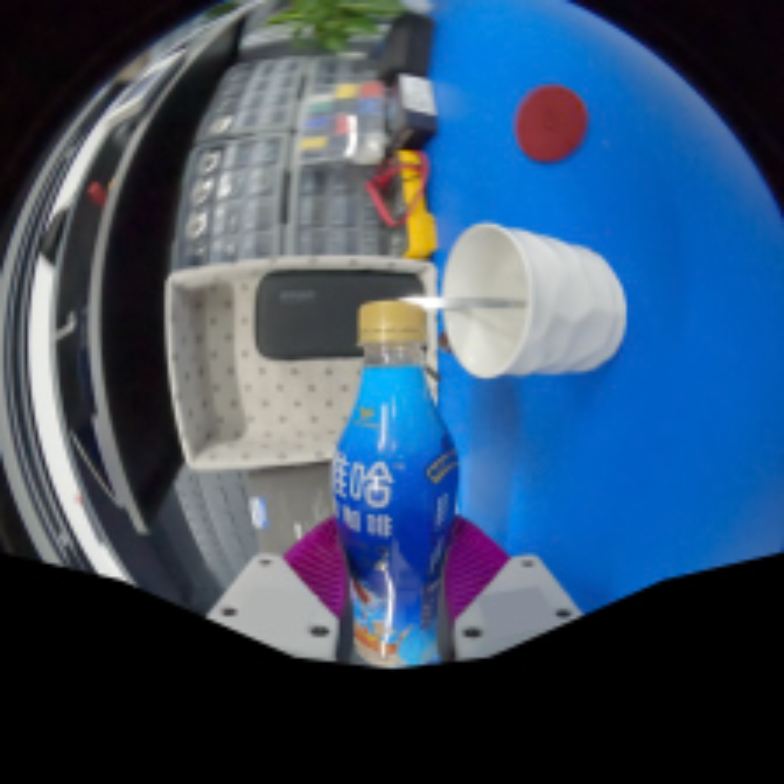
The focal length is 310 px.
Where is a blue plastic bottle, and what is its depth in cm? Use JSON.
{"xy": [393, 491], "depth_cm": 9.3}
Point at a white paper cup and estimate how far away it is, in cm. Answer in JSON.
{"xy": [533, 299], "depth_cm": 11.5}
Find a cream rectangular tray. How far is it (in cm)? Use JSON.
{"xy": [274, 404], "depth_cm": 42.3}
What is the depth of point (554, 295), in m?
0.118
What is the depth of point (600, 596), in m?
0.150
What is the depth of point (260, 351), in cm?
33.8
